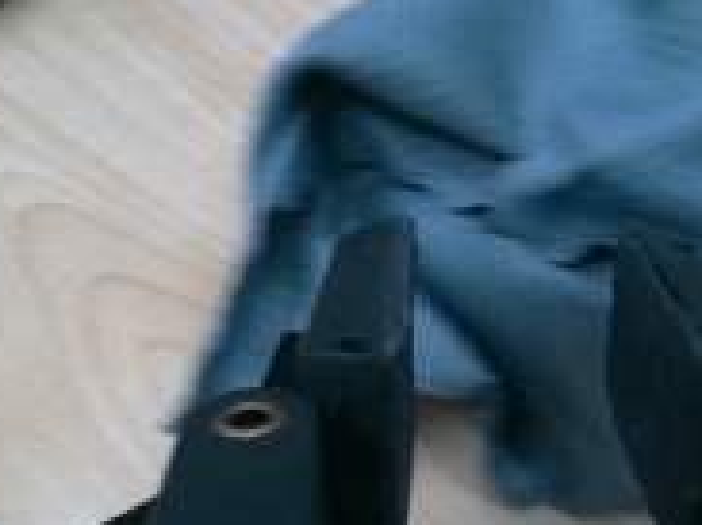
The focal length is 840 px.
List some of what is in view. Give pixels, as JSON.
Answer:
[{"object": "crumpled grey-blue cloth", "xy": [634, 51]}]

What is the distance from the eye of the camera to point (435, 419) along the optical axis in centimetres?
13.9

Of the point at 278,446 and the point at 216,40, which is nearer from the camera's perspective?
the point at 278,446

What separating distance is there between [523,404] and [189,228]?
0.09 metres

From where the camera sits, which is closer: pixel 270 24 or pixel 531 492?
pixel 531 492

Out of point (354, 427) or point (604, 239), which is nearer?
point (354, 427)

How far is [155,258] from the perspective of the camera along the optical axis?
0.571ft

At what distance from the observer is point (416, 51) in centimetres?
13.0

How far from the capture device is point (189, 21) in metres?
0.22

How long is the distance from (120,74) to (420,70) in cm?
10.7

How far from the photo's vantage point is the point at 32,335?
6.68 inches

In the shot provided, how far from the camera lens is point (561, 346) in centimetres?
10.7

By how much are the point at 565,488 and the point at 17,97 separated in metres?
0.17

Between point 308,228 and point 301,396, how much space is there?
8.3 cm

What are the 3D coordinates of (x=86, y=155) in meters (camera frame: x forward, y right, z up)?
(0.197, -0.059, 0.024)

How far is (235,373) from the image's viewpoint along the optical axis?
0.484 feet

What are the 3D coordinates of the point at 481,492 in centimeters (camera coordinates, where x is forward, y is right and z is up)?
(13.0, 2.1, -3.6)

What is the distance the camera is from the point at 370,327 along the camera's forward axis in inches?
2.97
